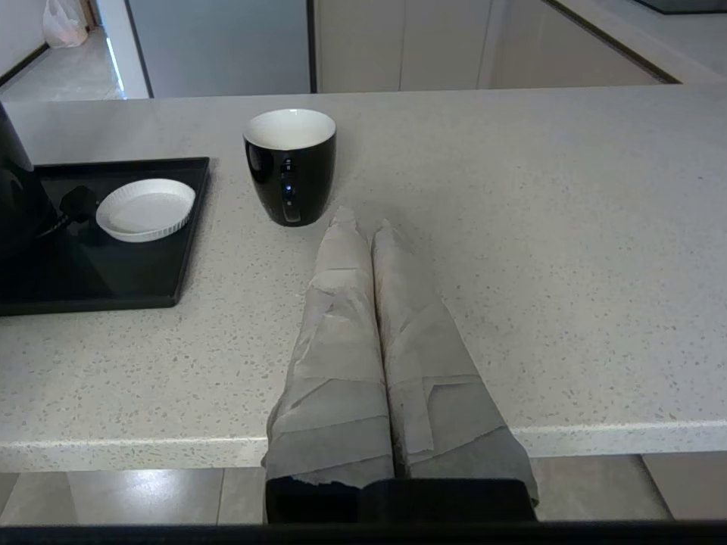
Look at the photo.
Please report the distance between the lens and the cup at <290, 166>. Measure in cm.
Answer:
43.5 centimeters
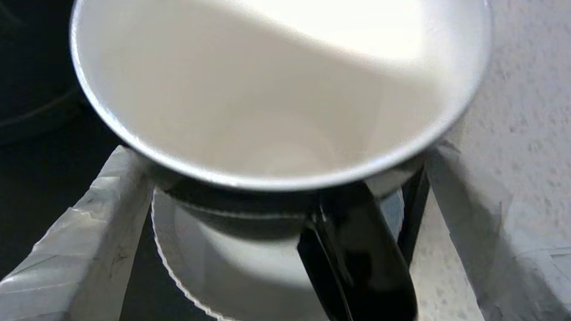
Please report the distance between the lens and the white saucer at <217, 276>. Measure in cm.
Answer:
14.2 centimeters
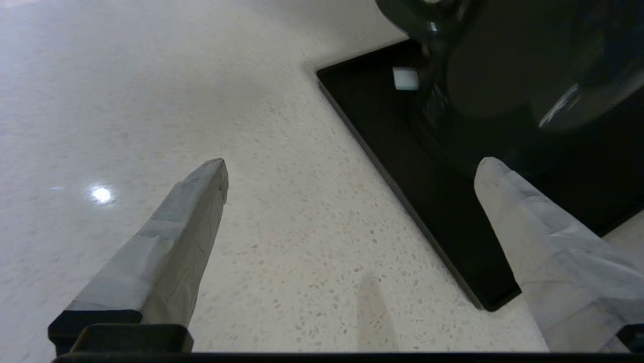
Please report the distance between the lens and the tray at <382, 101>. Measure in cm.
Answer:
30.4 centimeters
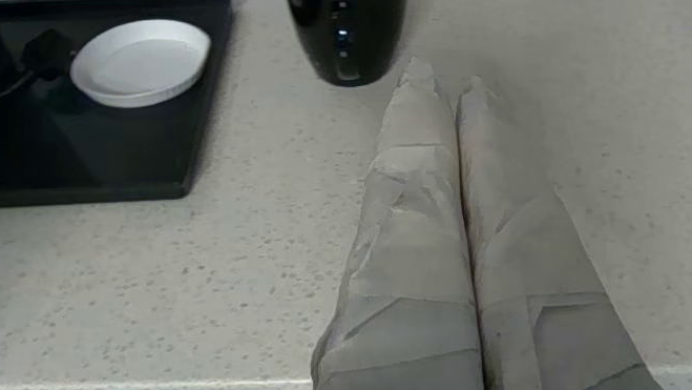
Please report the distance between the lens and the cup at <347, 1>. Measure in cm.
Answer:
43.2 centimeters
